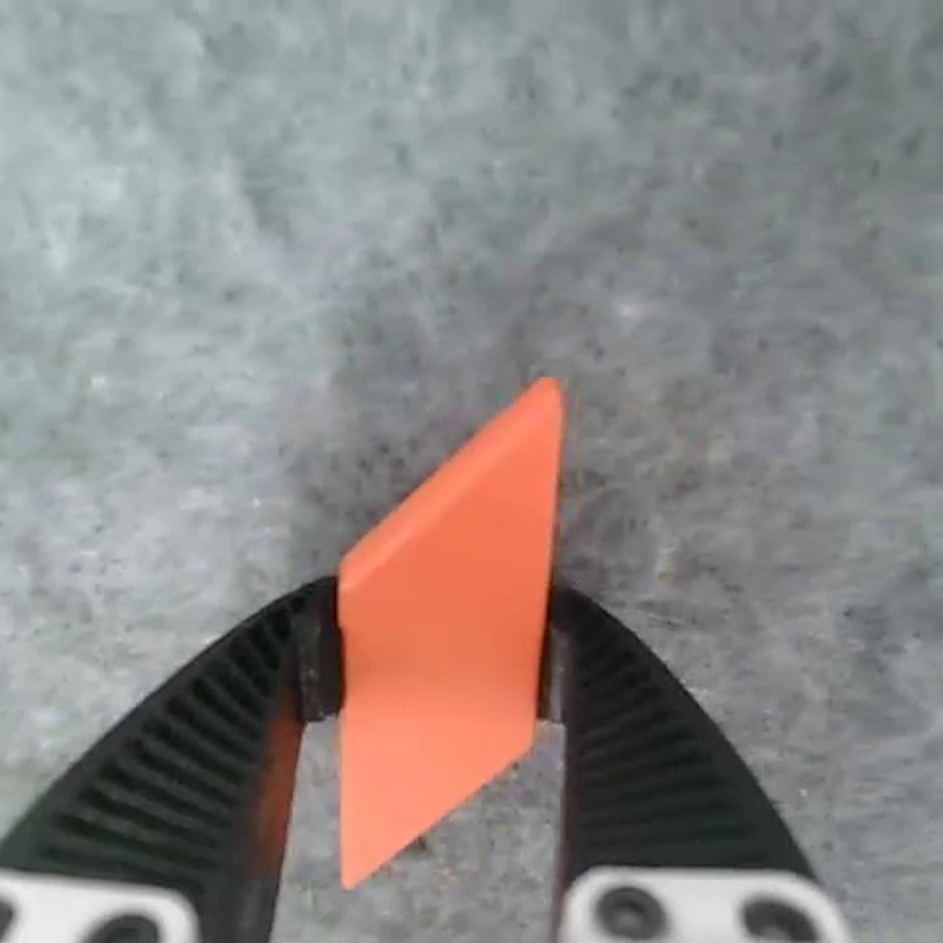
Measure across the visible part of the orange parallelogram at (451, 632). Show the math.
Real span ≈ 2.6 cm
Edges: (341, 622), (540, 641)
Span in pixels = sqrt((540 - 341)^2 + (641 - 622)^2) = 200 px
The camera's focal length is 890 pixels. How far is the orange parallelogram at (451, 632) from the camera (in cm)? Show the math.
Distance from the camera = focal length * real span / span in pixels = 890 * 2.6 / 200 = 11.6 cm
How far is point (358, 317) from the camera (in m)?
0.110
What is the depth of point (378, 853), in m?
0.132
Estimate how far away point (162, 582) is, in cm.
12.3
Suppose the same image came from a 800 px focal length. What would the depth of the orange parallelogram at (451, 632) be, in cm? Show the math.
Distance from the camera = focal length * real span / span in pixels = 800 * 2.6 / 200 = 10.4 cm
